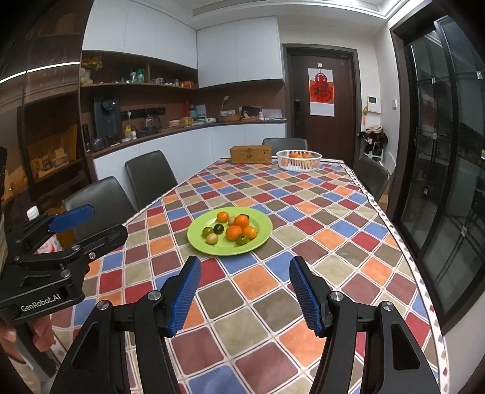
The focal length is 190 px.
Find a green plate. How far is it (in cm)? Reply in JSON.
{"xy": [224, 248], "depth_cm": 42.0}
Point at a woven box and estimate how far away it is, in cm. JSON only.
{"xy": [245, 153], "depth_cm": 111.2}
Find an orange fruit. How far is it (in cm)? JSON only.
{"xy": [233, 232], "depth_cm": 44.2}
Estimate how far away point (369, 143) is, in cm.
166.4
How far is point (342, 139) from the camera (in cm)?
216.4
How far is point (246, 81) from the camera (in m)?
1.736
